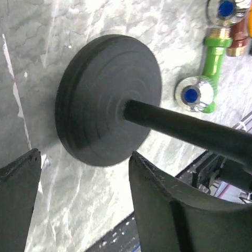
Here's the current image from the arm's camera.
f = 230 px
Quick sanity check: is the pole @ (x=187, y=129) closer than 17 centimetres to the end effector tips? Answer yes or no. yes
